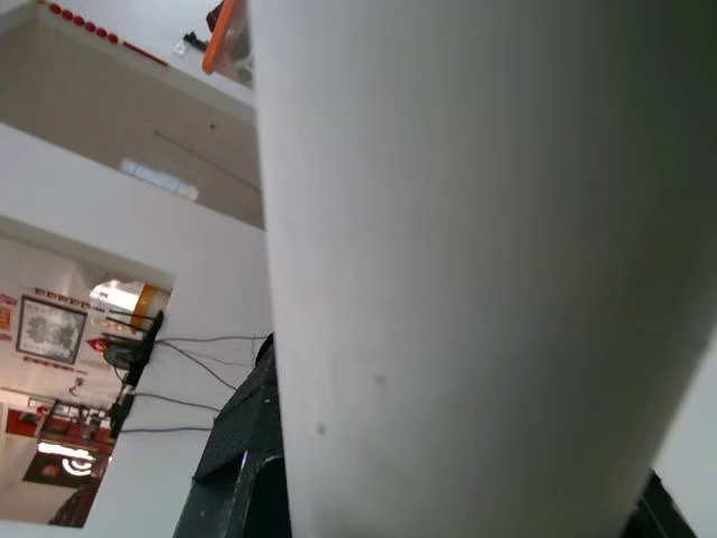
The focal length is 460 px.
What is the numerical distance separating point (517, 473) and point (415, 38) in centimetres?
5.5

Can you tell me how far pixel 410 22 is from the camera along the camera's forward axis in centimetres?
4.9

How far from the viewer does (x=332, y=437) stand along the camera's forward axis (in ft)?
0.207

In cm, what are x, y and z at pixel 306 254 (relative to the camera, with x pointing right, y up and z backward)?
(-0.7, 0.1, -6.1)

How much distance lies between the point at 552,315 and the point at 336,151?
3.3 cm

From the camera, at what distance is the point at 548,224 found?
0.052 metres

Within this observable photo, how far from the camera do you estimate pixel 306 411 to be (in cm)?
6.6

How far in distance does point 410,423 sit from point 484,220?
27 mm

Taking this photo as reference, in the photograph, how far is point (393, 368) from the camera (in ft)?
0.190

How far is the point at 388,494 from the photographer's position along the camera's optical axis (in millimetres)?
61

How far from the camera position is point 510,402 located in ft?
0.189

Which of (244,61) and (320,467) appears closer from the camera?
(320,467)

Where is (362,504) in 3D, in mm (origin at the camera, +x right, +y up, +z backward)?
(0, -33, -62)

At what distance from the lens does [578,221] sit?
2.06 inches

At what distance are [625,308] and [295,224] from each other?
43mm

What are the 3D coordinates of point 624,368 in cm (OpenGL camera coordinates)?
(3.3, -1.3, -5.7)

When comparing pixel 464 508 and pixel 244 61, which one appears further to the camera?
pixel 244 61

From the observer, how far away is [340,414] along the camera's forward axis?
0.203ft

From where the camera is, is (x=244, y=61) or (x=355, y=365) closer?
(x=355, y=365)
